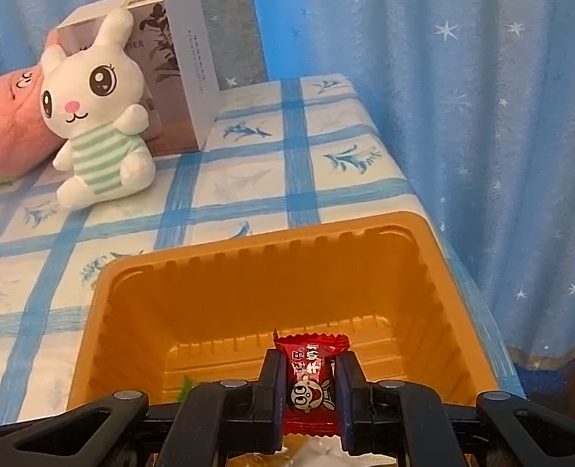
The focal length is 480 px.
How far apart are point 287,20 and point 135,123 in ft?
1.098

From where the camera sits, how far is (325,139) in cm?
51.6

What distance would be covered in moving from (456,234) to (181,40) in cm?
54.7

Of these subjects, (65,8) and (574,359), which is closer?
(65,8)

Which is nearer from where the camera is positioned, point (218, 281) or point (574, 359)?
point (218, 281)

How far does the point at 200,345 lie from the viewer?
12.71 inches

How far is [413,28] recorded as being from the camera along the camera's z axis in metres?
0.602

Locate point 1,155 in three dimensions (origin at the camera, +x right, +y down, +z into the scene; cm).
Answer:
(-34.4, -9.5, 50.5)

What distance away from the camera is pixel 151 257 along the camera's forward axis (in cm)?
30.6

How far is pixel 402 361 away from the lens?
11.34 inches

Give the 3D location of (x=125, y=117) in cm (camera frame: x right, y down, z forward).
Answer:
(-15.5, -11.1, 43.7)

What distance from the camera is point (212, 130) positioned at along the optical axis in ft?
1.899

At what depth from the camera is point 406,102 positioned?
67.1 cm

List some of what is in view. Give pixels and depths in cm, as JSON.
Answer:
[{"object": "tray", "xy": [247, 240], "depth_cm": 30.5}, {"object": "small red candy", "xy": [311, 382], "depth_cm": 12.9}]

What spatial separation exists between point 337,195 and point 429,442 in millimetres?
367

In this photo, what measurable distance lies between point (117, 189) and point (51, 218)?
0.091 metres

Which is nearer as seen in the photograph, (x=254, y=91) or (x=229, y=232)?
(x=229, y=232)

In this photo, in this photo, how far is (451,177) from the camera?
73.0cm
